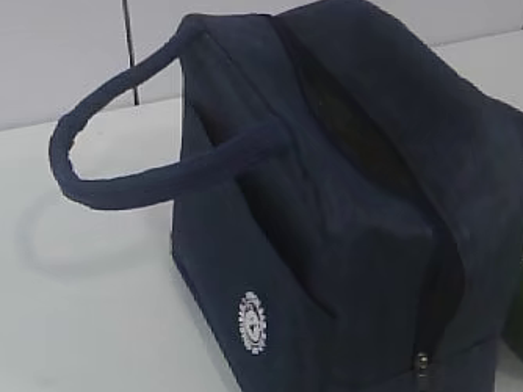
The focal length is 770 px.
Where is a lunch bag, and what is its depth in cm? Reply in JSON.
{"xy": [348, 187], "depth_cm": 34.1}
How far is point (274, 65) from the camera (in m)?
0.392
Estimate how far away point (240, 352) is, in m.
0.458
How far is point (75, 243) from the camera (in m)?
0.587
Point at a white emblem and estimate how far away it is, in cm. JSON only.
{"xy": [251, 309], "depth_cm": 42.7}
